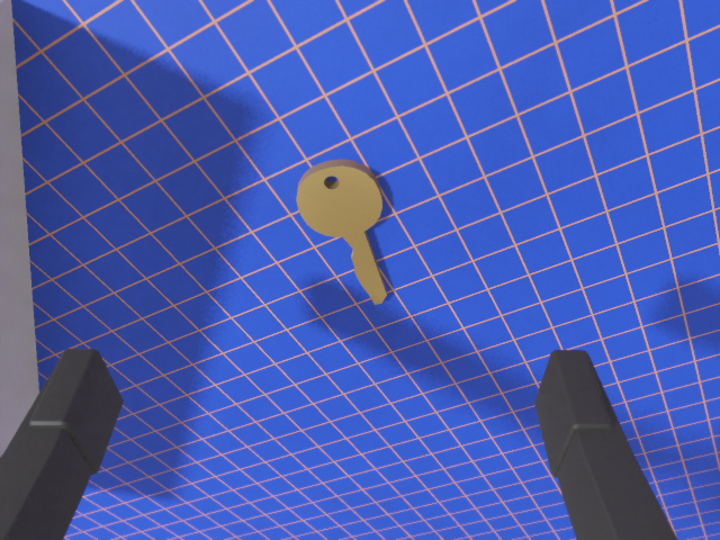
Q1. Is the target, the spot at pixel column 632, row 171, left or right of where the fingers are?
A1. right

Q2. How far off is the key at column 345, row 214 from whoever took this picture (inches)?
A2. 6.2 inches

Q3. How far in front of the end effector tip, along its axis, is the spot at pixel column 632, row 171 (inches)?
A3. 2.1 inches

